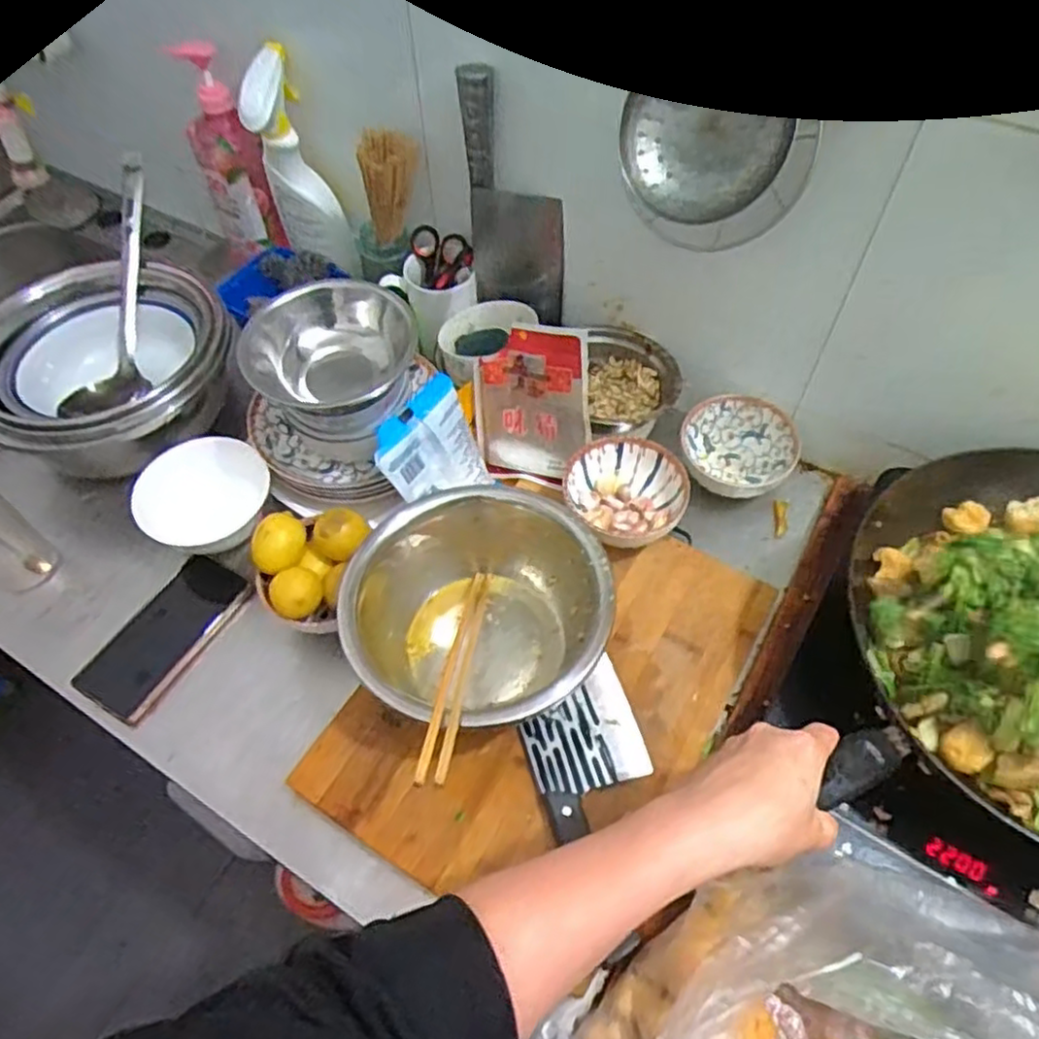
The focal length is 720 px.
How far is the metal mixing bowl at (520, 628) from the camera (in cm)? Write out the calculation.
Edges: (337, 604), (616, 604)
True size: about 23.3 cm
Apparent size = 616 - 337 = 279 px
Distance = focal length * true size / apparent size = 720 * 23.3 / 279 = 60.1 cm
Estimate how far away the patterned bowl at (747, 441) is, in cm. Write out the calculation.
Edges: (680, 447), (799, 447)
True size: about 12.5 cm
Apparent size = 799 - 680 = 119 px
Distance = focal length * true size / apparent size = 720 * 12.5 / 119 = 75.6 cm
